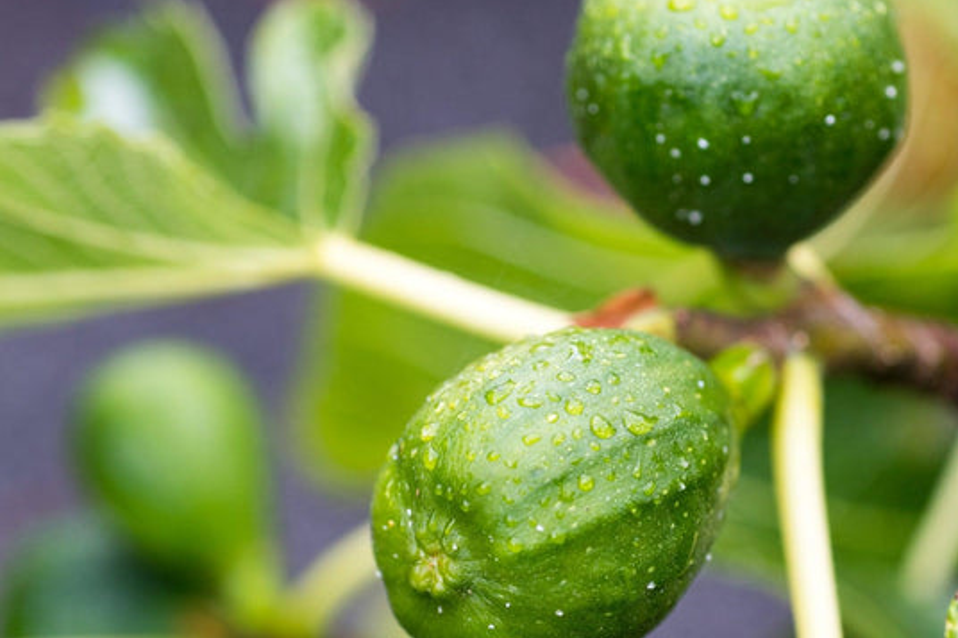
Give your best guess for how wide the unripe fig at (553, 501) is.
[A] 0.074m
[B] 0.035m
[B] 0.035m
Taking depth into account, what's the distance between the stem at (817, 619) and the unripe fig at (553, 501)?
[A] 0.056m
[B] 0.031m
[B] 0.031m
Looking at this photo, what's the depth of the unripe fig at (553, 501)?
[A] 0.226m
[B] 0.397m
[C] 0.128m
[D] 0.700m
[A] 0.226m
